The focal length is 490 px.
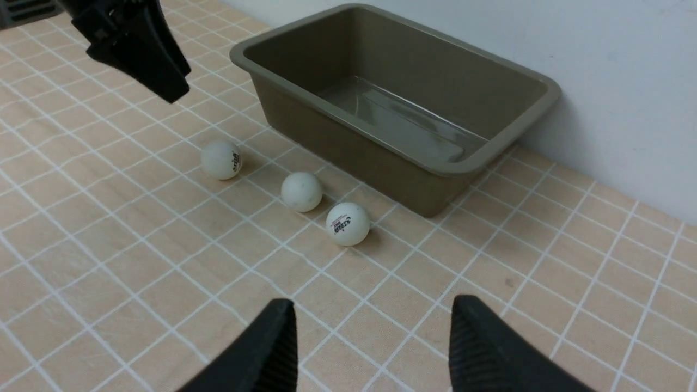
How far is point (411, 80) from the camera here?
24.89 inches

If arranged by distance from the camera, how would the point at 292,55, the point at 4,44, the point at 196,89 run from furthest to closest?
the point at 4,44, the point at 196,89, the point at 292,55

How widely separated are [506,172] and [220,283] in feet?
1.111

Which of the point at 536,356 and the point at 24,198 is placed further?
the point at 24,198

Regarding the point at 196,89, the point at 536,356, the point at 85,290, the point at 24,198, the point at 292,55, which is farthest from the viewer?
the point at 196,89

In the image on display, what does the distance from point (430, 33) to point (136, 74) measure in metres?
0.338

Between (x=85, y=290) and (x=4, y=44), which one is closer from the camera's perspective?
(x=85, y=290)

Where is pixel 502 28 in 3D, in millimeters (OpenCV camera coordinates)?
(162, -199, 558)

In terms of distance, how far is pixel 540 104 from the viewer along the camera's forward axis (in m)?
0.503

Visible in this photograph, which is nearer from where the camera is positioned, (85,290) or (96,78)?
(85,290)

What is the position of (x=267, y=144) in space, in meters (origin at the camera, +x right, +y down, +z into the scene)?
(-0.106, -0.071, 0.574)

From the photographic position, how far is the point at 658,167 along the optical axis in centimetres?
52.4

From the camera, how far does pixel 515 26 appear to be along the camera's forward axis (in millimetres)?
546

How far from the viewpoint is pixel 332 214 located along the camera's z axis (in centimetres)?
44.7

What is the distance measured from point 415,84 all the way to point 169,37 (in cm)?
30.0

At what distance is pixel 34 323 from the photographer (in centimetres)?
38.3

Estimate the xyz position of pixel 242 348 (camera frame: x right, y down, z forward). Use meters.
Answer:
(-0.021, 0.026, 0.091)

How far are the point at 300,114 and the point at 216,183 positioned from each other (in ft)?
0.373

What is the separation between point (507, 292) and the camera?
0.440 metres

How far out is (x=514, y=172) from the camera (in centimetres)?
56.9

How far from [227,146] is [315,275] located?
6.68 inches

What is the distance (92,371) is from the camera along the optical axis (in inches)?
14.09

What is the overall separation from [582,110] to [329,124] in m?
0.280
